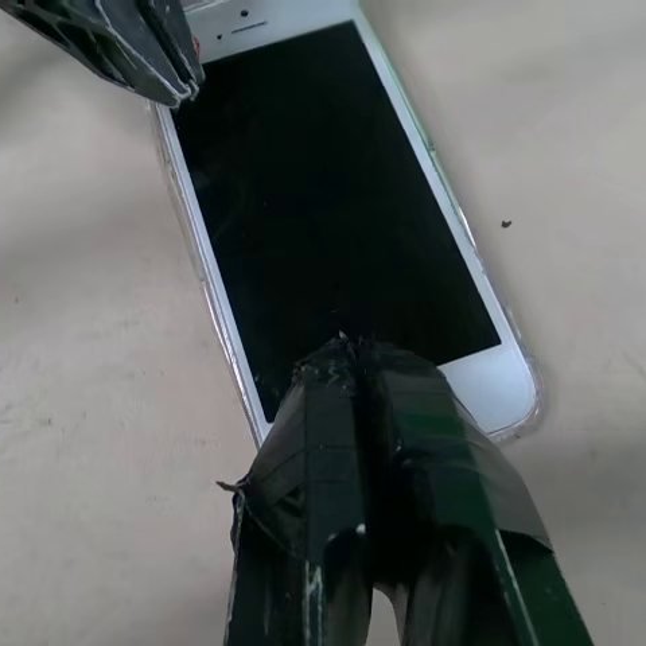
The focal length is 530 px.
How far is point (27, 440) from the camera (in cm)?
12.2
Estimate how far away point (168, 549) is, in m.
0.11
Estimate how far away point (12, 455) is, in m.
0.12
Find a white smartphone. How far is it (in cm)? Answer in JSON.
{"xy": [326, 229], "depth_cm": 12.4}
